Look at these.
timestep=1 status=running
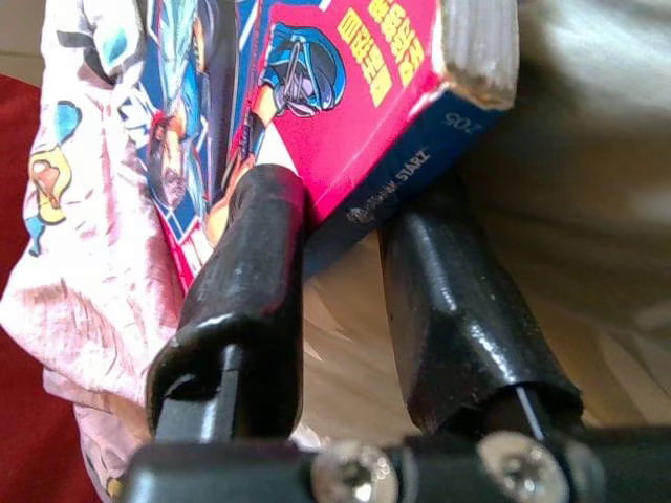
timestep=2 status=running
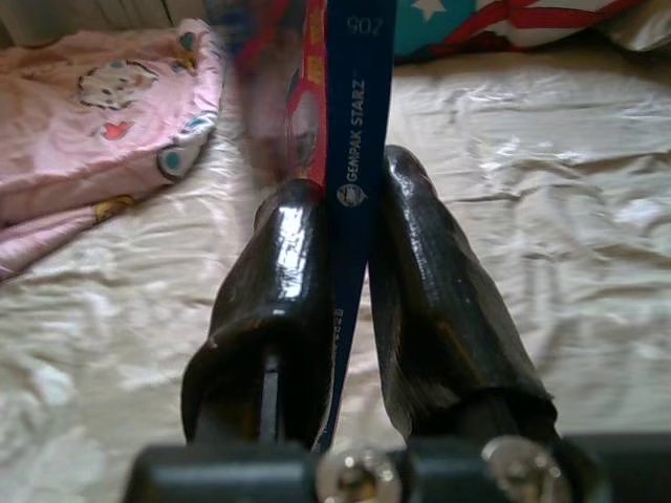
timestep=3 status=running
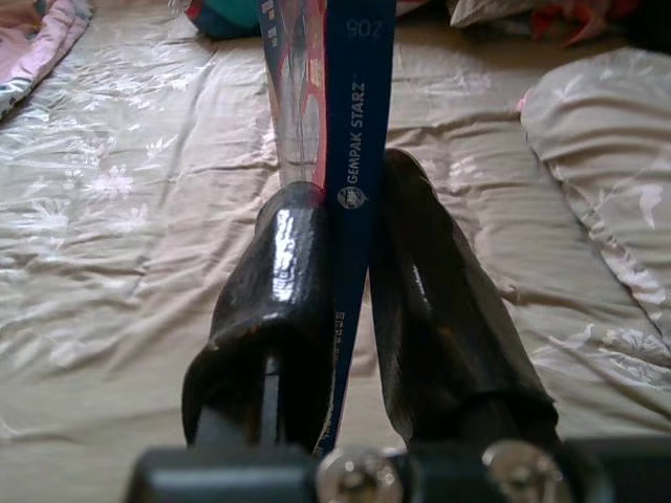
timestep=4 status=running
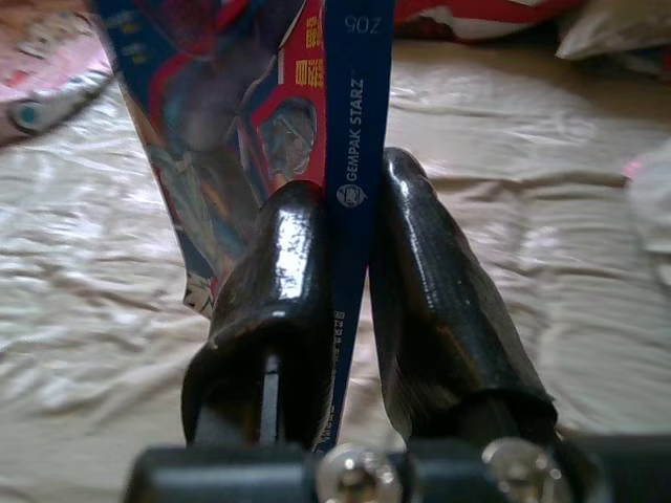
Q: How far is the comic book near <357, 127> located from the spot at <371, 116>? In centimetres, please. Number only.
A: 0.3
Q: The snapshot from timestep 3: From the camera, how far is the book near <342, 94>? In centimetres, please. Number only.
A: 6.6
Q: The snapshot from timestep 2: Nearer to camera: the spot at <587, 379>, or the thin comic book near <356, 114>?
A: thin comic book near <356, 114>
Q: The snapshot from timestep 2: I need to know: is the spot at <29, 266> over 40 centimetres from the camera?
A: yes
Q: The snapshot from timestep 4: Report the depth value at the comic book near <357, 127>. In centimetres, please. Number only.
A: 6.8
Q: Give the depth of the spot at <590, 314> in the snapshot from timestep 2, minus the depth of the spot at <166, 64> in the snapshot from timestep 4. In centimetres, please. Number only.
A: 33.0
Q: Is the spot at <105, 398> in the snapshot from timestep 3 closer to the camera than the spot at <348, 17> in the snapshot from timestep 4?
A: no
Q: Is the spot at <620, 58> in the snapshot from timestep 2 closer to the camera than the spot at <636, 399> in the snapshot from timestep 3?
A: no
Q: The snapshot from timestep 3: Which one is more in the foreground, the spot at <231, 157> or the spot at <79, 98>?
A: spot at <231, 157>
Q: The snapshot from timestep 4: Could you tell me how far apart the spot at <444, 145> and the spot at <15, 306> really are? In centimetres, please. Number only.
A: 64.6
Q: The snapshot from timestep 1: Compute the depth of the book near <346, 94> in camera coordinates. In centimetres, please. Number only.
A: 7.4
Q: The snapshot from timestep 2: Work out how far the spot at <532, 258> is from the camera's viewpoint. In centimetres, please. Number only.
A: 55.1
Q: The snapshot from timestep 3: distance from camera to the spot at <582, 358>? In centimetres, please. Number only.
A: 40.8
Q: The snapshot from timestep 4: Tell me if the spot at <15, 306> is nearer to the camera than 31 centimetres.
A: no
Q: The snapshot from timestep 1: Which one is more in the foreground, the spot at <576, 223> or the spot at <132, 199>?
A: spot at <576, 223>
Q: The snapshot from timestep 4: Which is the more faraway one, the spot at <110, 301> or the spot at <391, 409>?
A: spot at <110, 301>
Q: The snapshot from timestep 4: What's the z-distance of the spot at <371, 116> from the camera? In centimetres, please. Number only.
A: 6.7
